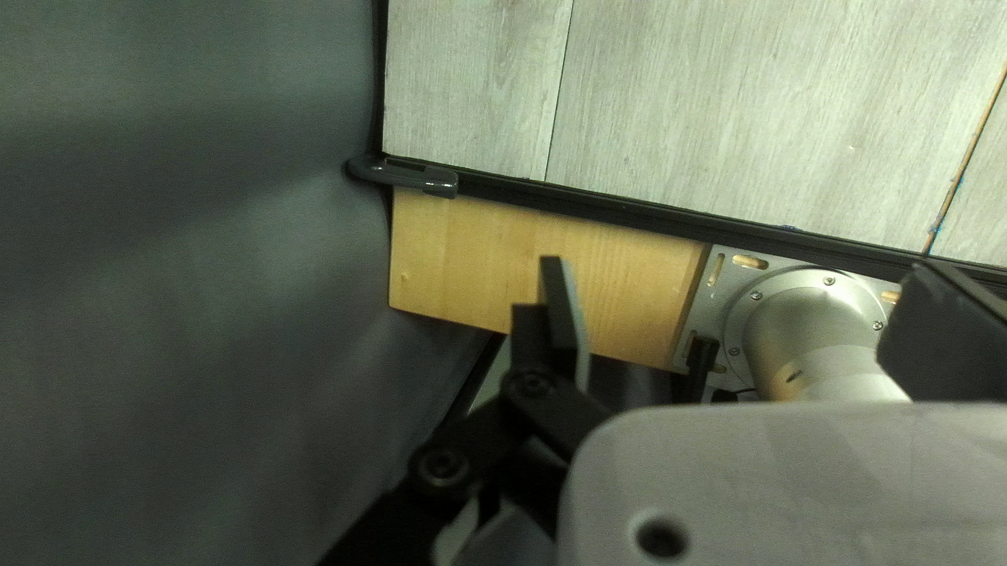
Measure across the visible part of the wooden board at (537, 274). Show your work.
Physical size ~ 29.0 cm
Opposite edges: (392, 243), (687, 307)
Size in the image = sqrt((687 - 392)**2 + (307 - 243)**2) = 302 px
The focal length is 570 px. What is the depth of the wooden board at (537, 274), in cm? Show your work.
Distance from the camera = focal length * physical size / size in the image = 570 * 29.0 / 302 = 54.7 cm
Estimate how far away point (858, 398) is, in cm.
31.2
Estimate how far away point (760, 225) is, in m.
0.469
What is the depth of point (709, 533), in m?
0.066
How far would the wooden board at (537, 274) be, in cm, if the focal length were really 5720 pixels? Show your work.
Distance from the camera = focal length * physical size / size in the image = 5720 * 29.0 / 302 = 549.3 cm
